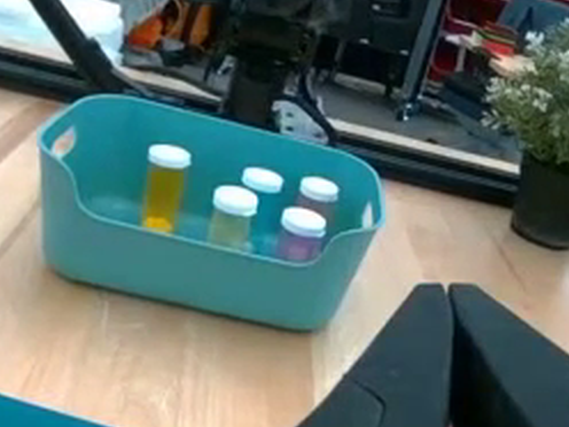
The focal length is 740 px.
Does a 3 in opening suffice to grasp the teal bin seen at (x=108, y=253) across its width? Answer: No.
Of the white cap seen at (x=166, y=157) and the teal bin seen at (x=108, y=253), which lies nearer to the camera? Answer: The teal bin.
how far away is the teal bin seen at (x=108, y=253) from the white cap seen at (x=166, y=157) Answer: About 89 mm.
